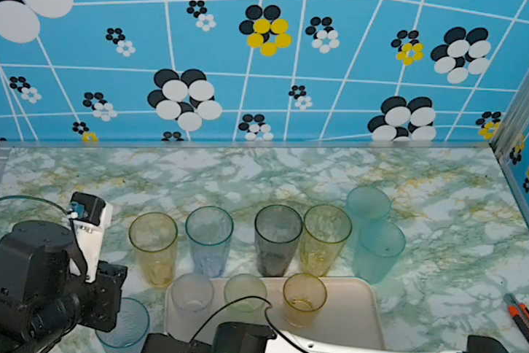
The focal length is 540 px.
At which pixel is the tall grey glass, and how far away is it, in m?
(277, 230), 0.978 m
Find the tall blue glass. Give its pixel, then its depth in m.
(209, 228), 0.984 m
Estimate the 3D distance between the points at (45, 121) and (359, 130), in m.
0.73
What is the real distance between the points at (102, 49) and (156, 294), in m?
0.50
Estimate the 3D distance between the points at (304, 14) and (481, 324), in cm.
65.4
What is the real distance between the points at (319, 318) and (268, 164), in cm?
38.6
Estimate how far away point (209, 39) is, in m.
1.06
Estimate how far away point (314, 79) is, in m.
1.14
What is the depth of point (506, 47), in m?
1.07
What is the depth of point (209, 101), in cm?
118.9
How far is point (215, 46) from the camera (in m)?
1.08
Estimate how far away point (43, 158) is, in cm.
121.1
